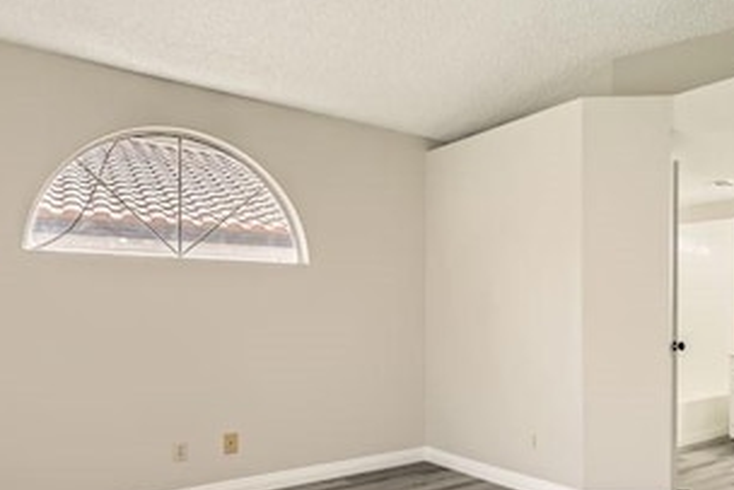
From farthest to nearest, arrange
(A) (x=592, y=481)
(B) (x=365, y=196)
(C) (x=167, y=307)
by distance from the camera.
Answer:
(B) (x=365, y=196) → (C) (x=167, y=307) → (A) (x=592, y=481)

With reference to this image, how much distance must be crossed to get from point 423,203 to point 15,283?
278 centimetres

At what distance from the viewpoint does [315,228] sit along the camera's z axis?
477 centimetres

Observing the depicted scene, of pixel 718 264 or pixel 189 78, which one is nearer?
pixel 189 78

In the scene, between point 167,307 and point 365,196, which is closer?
point 167,307

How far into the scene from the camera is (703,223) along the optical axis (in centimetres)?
594

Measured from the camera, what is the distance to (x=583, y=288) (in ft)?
12.2

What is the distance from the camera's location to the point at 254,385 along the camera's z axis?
4.45 meters

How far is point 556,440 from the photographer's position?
3809 mm

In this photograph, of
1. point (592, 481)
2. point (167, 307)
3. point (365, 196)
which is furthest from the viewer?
point (365, 196)

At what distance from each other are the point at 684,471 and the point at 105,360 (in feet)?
13.0

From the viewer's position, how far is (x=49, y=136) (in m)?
4.03

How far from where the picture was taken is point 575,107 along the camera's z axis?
152 inches

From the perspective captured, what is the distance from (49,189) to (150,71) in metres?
0.90

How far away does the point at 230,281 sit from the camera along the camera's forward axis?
4447mm

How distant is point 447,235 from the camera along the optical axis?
498cm

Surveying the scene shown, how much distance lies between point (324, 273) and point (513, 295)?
4.60 feet

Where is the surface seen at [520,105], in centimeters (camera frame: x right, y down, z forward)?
(117, -103, 462)

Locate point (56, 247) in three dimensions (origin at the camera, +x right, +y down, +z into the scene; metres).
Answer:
(-1.67, 0.04, 4.00)

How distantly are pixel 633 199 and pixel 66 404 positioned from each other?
3524 millimetres

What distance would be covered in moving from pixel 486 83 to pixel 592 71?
2.37 feet

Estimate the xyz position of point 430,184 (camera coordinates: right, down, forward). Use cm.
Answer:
(57, -49, 523)

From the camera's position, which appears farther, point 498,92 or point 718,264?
point 718,264
